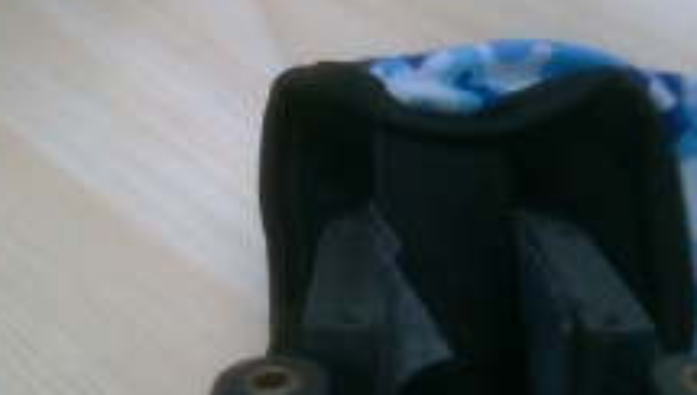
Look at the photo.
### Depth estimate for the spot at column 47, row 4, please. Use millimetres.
about 215mm

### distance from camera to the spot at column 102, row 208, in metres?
about 0.177m

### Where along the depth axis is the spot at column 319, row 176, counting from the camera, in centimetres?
about 9.9cm

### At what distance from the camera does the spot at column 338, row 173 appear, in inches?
about 3.9in

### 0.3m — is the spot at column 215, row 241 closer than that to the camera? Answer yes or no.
yes

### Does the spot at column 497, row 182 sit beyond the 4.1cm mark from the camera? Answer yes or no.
yes

